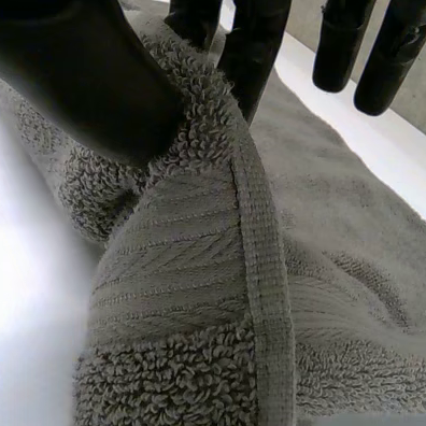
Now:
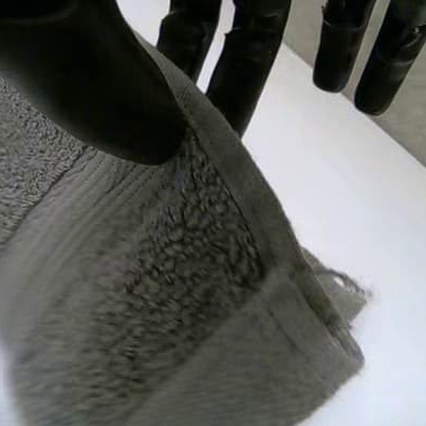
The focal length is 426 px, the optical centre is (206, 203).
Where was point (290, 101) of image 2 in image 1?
[398, 152]
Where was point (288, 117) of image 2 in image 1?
[402, 169]
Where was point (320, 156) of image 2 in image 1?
out of view
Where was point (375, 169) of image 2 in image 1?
out of view
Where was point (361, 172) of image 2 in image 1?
out of view
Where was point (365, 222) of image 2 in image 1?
out of view
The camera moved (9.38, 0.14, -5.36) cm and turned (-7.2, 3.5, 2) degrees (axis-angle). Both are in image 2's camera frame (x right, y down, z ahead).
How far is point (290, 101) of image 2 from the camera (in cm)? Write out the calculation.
Match in image 1: (398, 152)
Lens distortion: small
Without the rotation = (398, 152) rotated by (7.2, -3.5, -2) degrees = (369, 92)
Parallax in x = 369 - 290 = 79 px
Pixels from centre = 369 - 206 = 163 px
Depth = (focal length · move right - pixels from centre · move ahead) / parallax = (426 · 9.38 - 163 · (-5.36)) / 79 = (3995.88 - (-873.68)) / 79 = 4869.56 / 79 = 61.6 cm
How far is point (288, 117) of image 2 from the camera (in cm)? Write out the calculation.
Match in image 1: (402, 169)
Lens distortion: small
Without the rotation = (402, 169) rotated by (7.2, -3.5, -2) degrees = (372, 109)
Parallax in x = 372 - 288 = 84 px
Pixels from centre = 372 - 206 = 166 px
Depth = (focal length · move right - pixels from centre · move ahead) / parallax = (426 · 9.38 - 166 · (-5.36)) / 84 = (3995.88 - (-889.76)) / 84 = 4885.64 / 84 = 58.2 cm
